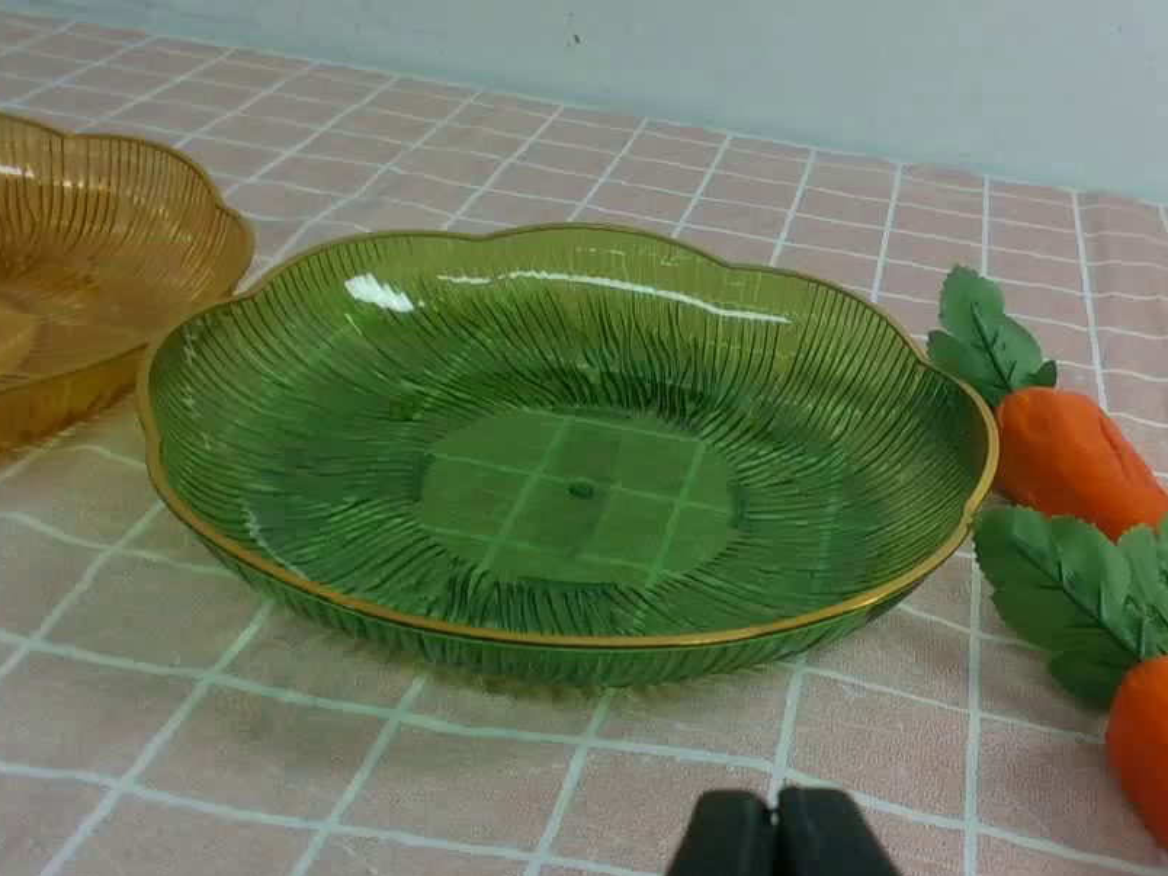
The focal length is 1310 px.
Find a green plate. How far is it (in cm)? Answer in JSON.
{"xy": [564, 448], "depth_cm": 43.8}
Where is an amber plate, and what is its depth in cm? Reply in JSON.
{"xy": [2, 249], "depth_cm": 50.0}
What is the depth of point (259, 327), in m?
0.419
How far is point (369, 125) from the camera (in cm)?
67.3
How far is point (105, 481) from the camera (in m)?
0.392
